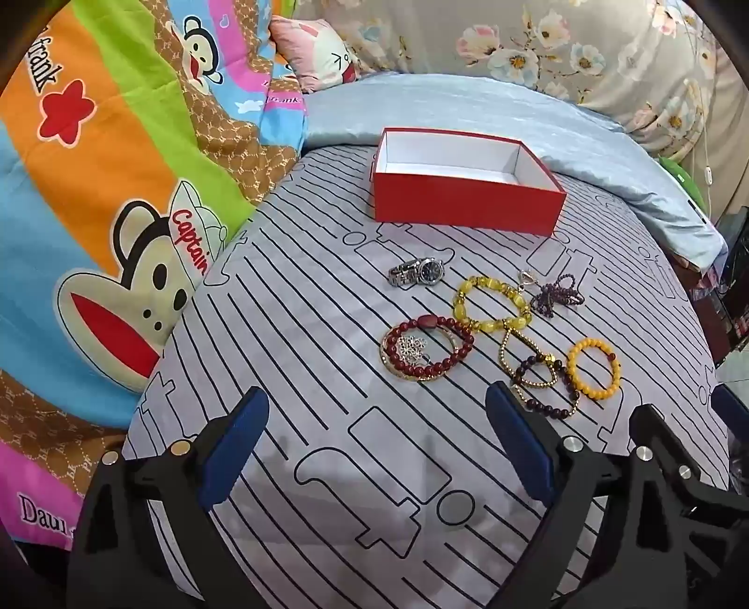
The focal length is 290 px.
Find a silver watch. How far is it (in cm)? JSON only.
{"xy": [427, 271], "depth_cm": 26.8}
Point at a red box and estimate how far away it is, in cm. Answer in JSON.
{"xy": [430, 176], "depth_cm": 27.7}
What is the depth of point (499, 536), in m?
0.131
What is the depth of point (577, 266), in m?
0.281
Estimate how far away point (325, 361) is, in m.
0.225
